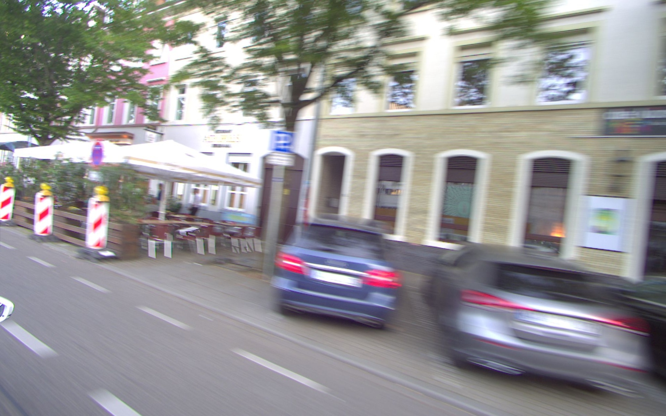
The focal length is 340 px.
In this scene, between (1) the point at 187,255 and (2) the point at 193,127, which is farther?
(2) the point at 193,127

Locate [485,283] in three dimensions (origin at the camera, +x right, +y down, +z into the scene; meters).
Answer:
(1.67, 0.71, 3.79)

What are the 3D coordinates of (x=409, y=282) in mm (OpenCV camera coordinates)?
(1984, 1658, 9080)

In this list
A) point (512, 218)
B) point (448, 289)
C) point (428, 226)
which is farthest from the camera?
point (428, 226)

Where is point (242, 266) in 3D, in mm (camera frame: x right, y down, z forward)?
(-2195, 1128, 8166)

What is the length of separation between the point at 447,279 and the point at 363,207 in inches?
262

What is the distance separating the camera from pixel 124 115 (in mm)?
19551

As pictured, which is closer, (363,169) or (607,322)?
(607,322)

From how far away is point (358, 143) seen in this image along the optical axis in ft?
38.1

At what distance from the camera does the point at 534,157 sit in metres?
8.91

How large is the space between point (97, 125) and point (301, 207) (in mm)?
16601

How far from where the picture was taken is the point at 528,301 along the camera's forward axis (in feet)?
11.3

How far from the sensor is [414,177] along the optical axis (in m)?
10.5

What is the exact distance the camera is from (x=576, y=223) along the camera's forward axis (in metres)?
8.37

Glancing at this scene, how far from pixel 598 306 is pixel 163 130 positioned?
18735 millimetres

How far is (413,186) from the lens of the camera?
10.5 meters

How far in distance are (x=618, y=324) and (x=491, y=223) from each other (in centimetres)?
631

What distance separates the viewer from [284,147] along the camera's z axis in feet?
22.5

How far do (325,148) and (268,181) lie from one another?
3.00 m

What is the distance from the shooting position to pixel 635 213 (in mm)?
7837

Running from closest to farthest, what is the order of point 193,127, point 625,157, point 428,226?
point 625,157
point 428,226
point 193,127

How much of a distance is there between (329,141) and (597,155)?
25.4ft

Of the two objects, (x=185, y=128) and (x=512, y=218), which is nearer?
(x=512, y=218)
